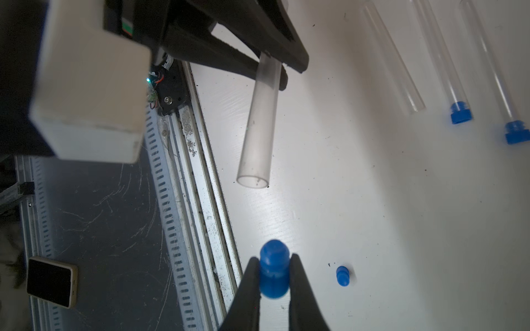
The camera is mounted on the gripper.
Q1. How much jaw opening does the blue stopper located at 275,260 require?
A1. 1.3 centimeters.

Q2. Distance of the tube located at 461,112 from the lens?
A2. 20.4 centimeters.

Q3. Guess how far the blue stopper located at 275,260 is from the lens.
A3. 8.4 centimeters.

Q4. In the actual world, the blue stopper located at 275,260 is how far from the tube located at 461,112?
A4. 25.8 centimeters.

